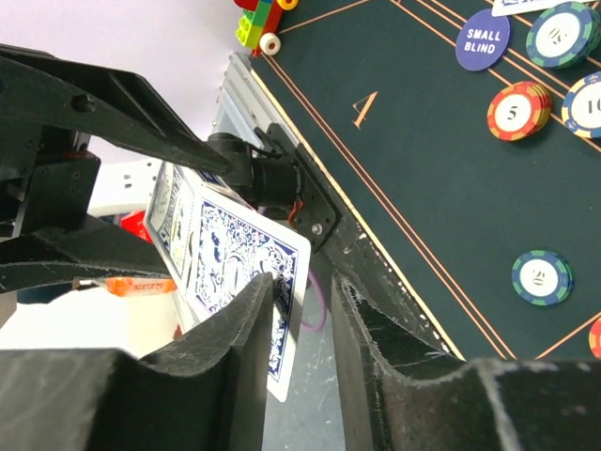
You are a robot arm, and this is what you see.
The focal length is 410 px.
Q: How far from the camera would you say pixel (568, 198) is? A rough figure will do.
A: 28 cm
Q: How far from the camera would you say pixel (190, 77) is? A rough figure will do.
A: 69 cm
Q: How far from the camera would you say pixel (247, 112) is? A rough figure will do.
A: 66 cm
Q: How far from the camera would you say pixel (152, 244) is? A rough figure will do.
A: 25 cm
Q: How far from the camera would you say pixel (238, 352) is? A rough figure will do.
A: 8 cm
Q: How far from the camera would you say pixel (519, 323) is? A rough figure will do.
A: 31 cm
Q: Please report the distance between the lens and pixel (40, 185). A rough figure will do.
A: 21 cm
